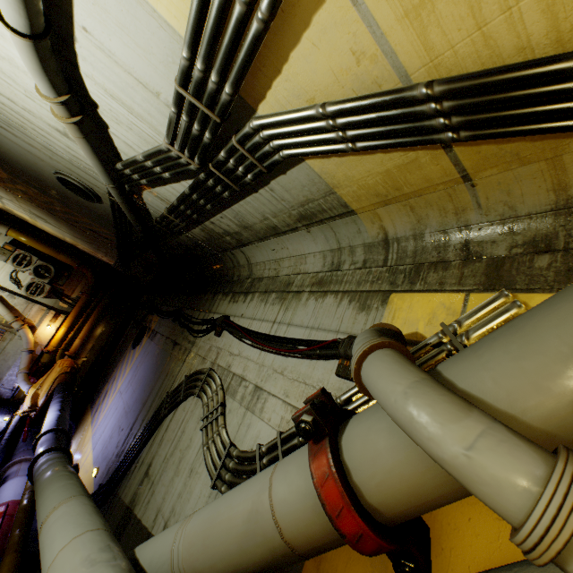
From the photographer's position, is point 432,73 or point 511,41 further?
point 432,73

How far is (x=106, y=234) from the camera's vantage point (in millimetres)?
8633

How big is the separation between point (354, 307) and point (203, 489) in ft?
8.75

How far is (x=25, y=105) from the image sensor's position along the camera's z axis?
3.66 metres

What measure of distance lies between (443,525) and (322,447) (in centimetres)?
86

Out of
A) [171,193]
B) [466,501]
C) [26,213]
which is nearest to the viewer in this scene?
[466,501]

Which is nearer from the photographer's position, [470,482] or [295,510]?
[470,482]

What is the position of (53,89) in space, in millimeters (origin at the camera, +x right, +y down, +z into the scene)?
(-2199, -1861, 2701)

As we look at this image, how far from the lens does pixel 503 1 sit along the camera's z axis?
4.05ft

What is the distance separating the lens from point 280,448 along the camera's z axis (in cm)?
257

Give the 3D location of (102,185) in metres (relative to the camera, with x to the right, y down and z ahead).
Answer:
(-3.30, -1.81, 5.14)

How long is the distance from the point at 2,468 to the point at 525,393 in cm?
1255

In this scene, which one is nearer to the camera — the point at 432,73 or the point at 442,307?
the point at 432,73

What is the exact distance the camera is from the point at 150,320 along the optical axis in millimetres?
9672

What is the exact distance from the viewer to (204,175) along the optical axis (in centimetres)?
323

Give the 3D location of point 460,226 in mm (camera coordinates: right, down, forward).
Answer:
(1410, -489, 2320)

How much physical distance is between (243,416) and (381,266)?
2310 millimetres

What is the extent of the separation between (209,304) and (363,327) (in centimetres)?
422

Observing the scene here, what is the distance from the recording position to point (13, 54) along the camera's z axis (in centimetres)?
285

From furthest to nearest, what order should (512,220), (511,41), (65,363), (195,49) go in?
(65,363) → (512,220) → (195,49) → (511,41)

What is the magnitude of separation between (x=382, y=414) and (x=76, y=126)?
4.06 meters

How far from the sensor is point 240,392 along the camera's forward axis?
366 centimetres

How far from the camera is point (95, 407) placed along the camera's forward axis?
9367mm
